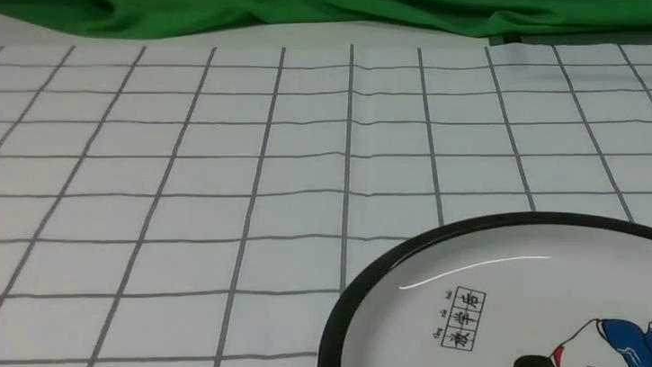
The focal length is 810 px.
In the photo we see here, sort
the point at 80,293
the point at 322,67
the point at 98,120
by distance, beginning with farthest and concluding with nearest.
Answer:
the point at 322,67 → the point at 98,120 → the point at 80,293

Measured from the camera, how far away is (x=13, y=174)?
44.5 cm

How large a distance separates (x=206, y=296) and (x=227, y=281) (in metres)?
0.013

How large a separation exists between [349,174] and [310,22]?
22.5cm

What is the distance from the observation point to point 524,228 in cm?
35.2

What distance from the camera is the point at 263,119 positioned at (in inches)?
19.40

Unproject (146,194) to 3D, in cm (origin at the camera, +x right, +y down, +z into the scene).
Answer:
(-8.9, 0.6, 42.3)

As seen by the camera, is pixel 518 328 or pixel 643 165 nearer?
pixel 518 328

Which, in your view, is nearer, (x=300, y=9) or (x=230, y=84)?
(x=230, y=84)

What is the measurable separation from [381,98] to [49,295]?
0.239 meters

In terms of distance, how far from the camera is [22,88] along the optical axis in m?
0.536

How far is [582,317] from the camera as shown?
32.0 centimetres

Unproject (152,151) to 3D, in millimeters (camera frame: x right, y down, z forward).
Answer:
(-94, -17, 462)

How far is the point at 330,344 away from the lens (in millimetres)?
298

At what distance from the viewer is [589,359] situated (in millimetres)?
300

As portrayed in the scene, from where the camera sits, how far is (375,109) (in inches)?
19.74

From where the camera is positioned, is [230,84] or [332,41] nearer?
[230,84]

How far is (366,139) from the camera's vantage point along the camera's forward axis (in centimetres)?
46.9

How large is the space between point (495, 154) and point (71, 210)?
0.222 meters

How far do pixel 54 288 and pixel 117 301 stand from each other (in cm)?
3.0

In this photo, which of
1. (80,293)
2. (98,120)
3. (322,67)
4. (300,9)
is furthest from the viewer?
(300,9)

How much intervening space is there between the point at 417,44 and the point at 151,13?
0.194m

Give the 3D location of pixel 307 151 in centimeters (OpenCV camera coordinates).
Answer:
(-1.0, -1.8, 45.7)
